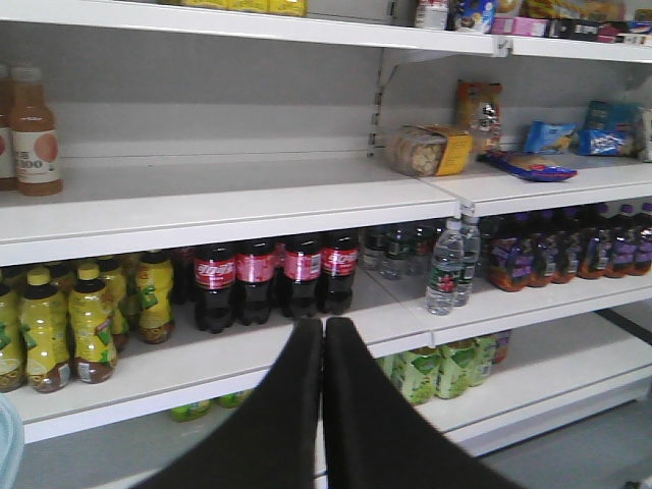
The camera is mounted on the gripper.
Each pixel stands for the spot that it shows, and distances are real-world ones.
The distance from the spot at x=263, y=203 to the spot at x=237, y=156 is 27 cm.
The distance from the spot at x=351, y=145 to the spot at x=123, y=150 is 51 cm.
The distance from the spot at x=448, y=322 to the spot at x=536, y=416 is 44 cm.
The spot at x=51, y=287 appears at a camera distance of 78 cm.
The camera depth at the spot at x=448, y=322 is 112 cm.
